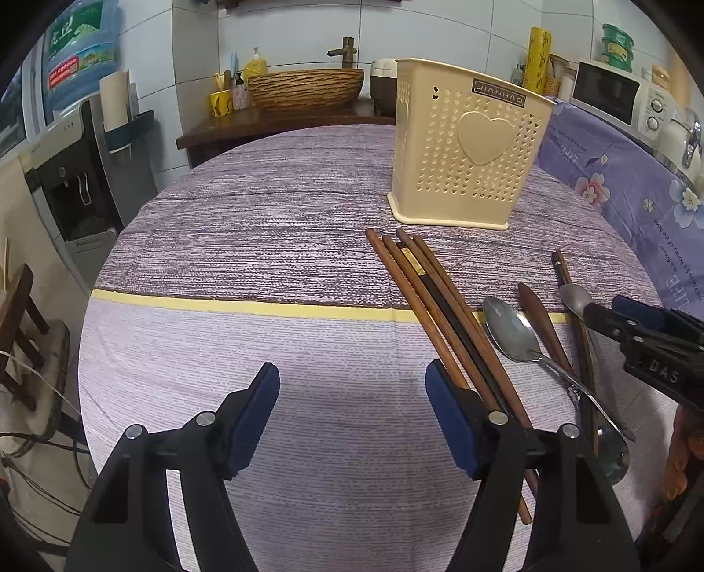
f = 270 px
- Where along the depth axis is the surface at (240, 451), counting from the camera?
- The surface at (240, 451) sits about 2.6 inches away.
- How far away does the surface at (352, 358) sit from the point where this was shot?
- 6.1 inches, roughly.
- What's the distance from my viewpoint to the surface at (355, 167)?
- 13.3 inches, roughly.
- How much distance separates the camera from the table at pixel (264, 247)?
- 8.6 inches.
- Report the depth value at the surface at (277, 255).
- Approximately 8.3 inches.
- What's farther from the viewpoint: the surface at (401, 66) or the surface at (330, 91)?
- The surface at (330, 91) is farther.
